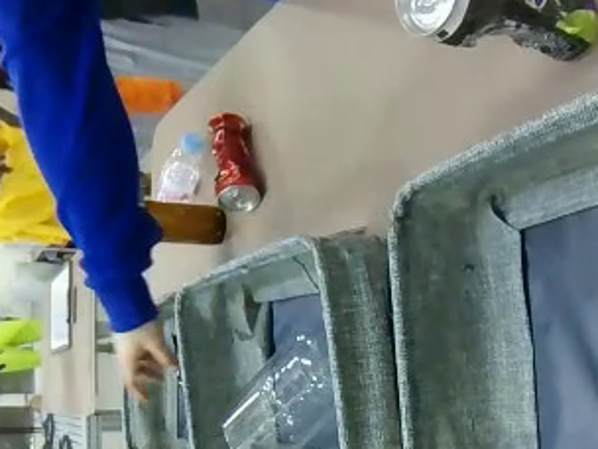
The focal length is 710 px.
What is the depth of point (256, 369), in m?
0.786
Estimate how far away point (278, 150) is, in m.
0.811
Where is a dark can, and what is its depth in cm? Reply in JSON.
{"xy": [482, 0], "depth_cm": 35.7}
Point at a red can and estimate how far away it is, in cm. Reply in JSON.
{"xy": [237, 164], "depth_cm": 84.3}
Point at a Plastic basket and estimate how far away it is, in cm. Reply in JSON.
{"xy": [364, 363], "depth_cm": 52.9}
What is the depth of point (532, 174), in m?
0.422
